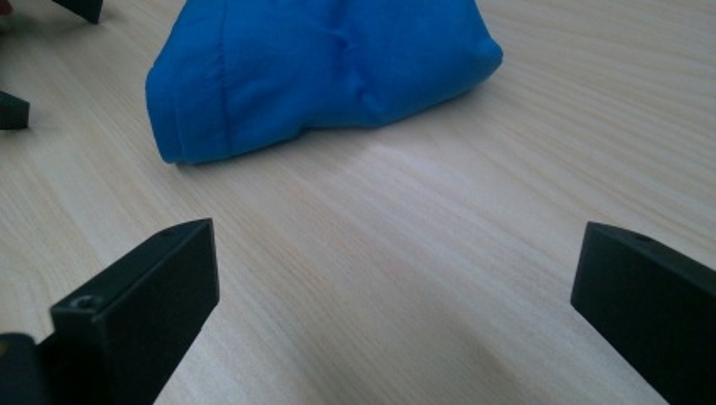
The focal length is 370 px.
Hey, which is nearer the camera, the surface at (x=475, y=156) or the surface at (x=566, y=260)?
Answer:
The surface at (x=566, y=260) is closest.
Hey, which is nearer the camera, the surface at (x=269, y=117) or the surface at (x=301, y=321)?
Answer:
The surface at (x=301, y=321) is closest.
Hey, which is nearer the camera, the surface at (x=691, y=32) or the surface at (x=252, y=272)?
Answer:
The surface at (x=252, y=272) is closest.
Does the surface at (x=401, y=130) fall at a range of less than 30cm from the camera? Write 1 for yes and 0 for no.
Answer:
1
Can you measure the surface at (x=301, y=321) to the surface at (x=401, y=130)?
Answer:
Looks like 9.6cm.
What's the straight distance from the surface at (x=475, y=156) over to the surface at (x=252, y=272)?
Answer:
Roughly 10.6cm in a straight line.
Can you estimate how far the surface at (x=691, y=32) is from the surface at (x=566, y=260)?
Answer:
Roughly 16.1cm in a straight line.
